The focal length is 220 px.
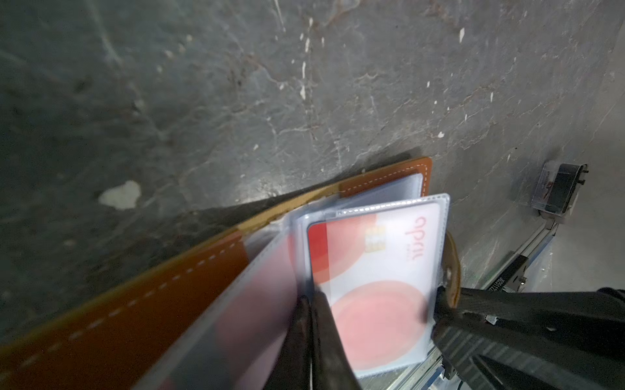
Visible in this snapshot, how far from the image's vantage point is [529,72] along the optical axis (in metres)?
0.171

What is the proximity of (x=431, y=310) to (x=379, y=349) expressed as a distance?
0.032 meters

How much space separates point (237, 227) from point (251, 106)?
0.036 metres

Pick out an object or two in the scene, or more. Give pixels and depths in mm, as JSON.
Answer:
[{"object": "whitish-pink credit card", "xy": [378, 296], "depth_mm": 99}]

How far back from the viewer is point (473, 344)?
0.305ft

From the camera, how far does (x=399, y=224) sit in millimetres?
89

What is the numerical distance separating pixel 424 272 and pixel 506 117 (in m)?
0.149

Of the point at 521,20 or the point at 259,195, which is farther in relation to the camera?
the point at 521,20

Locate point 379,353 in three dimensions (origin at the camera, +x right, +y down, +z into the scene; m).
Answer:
(0.034, 0.080, 0.111)

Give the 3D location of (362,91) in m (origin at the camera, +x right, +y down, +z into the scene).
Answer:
(0.020, -0.035, 0.087)

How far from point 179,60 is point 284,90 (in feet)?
0.095

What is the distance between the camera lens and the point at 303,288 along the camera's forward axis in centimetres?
8.8

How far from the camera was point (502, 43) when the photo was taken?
137 mm

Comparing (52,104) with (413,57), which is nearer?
(52,104)

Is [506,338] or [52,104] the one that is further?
[506,338]

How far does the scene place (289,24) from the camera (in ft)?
0.217

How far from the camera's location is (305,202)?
0.083 meters

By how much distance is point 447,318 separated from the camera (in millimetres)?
100
